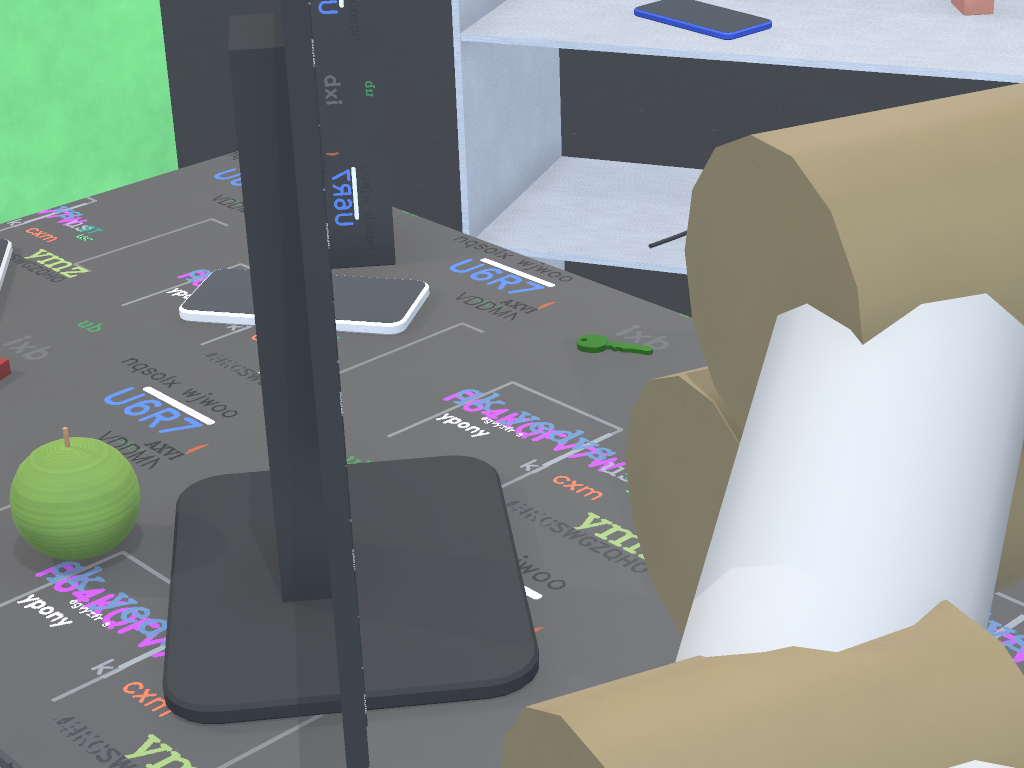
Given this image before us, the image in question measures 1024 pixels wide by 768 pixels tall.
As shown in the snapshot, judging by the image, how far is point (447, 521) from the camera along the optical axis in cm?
102.2

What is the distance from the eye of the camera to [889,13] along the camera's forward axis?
2263 mm

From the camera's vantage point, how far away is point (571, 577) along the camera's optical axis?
0.99 m

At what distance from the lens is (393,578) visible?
3.194ft

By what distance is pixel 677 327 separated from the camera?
125.1 cm

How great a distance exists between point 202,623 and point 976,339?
0.46 meters

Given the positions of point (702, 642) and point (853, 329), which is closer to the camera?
point (702, 642)

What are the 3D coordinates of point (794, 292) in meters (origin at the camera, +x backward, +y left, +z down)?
(-0.628, -0.088, -0.029)

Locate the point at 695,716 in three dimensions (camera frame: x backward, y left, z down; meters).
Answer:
(-0.509, -0.046, 0.084)

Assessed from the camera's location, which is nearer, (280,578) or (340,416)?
(340,416)

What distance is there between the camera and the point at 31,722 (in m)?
0.89

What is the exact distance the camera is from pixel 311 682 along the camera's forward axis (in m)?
0.90

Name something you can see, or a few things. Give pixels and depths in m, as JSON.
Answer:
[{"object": "monitor", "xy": [403, 510], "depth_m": 1.034}]

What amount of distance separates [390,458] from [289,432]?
0.631 ft

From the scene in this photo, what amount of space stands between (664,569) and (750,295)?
147mm

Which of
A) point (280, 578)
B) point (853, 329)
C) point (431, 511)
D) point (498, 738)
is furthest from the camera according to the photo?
point (431, 511)

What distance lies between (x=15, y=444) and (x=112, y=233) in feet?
1.07

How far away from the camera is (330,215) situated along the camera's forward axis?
1.34m
